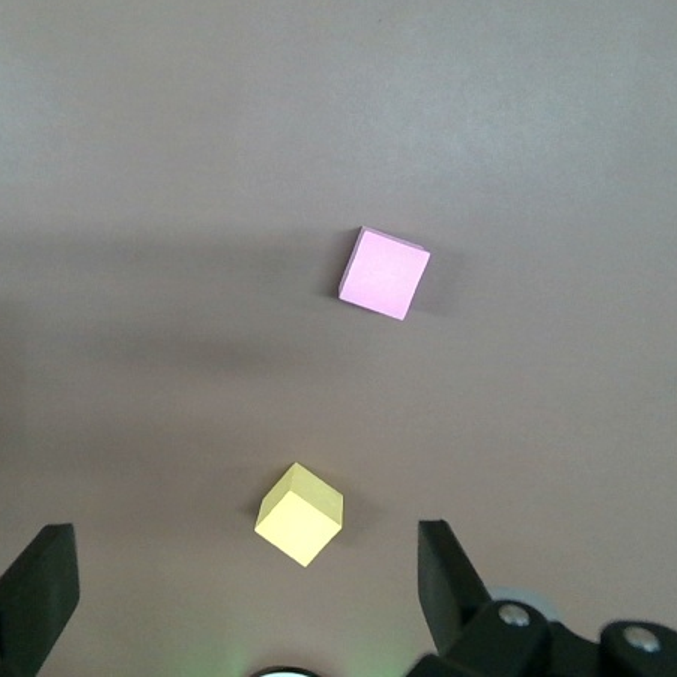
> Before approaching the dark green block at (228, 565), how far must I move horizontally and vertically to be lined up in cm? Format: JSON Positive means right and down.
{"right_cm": null, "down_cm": null}
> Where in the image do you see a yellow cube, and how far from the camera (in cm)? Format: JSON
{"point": [301, 514], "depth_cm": 55.6}
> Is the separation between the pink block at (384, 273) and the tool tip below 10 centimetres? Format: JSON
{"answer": false}
